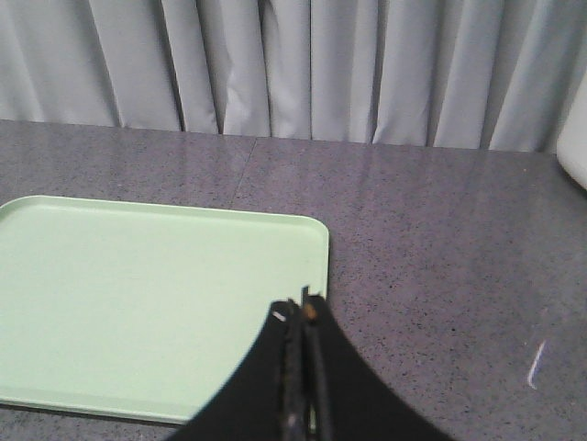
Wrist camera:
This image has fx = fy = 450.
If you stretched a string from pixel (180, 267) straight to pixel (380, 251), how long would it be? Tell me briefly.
~212 millimeters
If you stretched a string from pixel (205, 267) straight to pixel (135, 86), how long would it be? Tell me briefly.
~404 millimeters
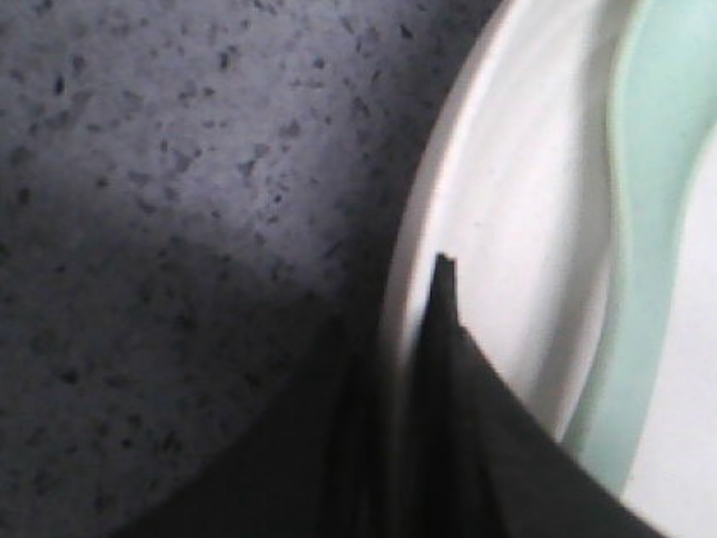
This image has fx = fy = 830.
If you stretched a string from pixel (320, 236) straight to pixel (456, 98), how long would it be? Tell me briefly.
~34 millimeters
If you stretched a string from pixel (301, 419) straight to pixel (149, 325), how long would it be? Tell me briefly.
~43 millimeters
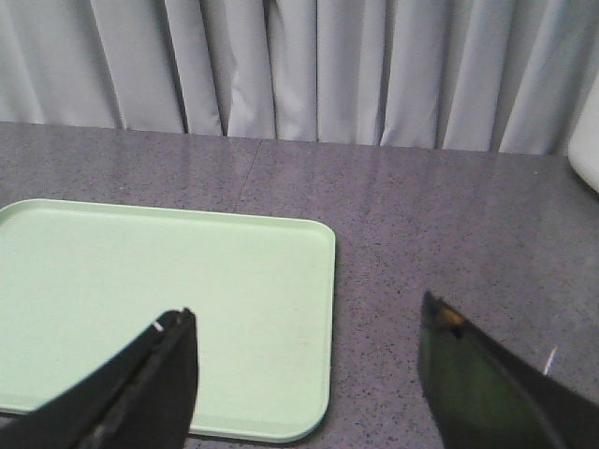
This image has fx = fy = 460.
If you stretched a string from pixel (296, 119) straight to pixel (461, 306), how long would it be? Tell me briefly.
~416 millimeters
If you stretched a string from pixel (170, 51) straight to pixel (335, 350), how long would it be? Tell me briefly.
~532 millimeters
